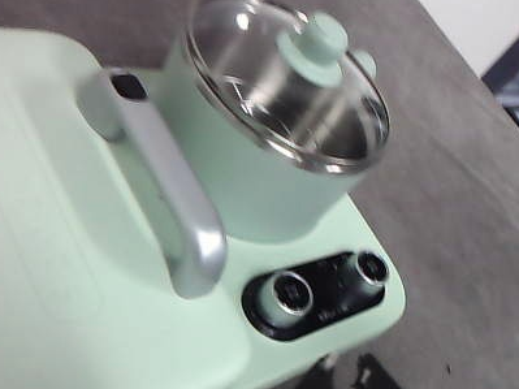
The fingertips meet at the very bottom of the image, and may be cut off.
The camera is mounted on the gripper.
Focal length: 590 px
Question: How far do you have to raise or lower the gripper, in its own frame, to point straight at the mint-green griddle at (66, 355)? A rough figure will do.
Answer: It's 7 centimetres down.

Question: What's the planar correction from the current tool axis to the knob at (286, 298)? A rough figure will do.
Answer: Go 4 centimetres left and 10 centimetres down.

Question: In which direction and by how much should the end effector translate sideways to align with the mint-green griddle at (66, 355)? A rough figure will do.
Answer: Around 12 centimetres left.

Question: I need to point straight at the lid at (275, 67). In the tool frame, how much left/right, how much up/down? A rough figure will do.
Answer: Move 5 centimetres left and 4 centimetres up.

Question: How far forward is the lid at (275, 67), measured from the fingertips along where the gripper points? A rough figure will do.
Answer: Estimated 29 centimetres.

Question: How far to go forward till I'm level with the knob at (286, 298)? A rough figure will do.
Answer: Something like 23 centimetres.

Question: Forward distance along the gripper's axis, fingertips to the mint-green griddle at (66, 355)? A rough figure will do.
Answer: 12 centimetres more.

